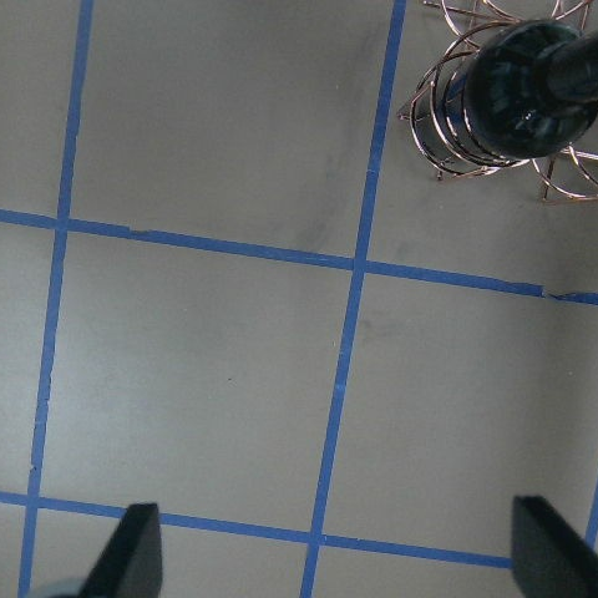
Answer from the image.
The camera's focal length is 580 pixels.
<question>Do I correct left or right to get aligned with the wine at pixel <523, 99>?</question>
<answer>right</answer>
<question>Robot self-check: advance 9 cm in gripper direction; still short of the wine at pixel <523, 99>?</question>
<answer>yes</answer>
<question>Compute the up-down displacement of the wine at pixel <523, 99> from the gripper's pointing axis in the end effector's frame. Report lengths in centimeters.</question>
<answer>14.7 cm up</answer>
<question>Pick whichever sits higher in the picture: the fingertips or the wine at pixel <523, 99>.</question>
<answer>the wine at pixel <523, 99></answer>
